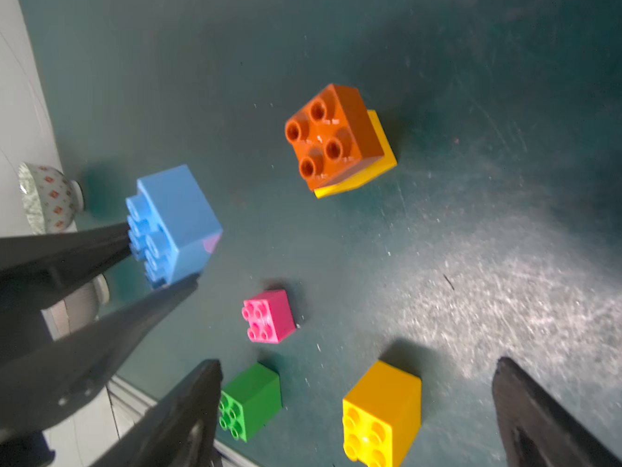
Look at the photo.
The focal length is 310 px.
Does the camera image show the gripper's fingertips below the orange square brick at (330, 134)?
Yes.
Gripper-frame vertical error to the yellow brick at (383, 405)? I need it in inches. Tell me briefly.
It's 3.3 in down in the gripper's frame.
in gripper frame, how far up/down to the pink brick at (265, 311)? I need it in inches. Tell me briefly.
Move the gripper 3.5 in down.
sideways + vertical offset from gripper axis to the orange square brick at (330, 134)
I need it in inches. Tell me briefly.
Roughly 0.3 in left and 2.1 in up.
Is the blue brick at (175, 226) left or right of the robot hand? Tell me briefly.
For the blue brick at (175, 226), it's left.
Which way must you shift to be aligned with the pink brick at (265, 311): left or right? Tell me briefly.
Left for the pink brick at (265, 311).
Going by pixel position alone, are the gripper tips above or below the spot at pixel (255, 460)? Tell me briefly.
The gripper tips appear above the spot at pixel (255, 460) in the camera image.
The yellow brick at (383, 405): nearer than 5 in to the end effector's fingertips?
yes
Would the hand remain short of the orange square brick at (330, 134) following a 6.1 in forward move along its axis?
no
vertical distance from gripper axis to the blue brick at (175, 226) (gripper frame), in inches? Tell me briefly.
Shift 1.1 in up to line up.
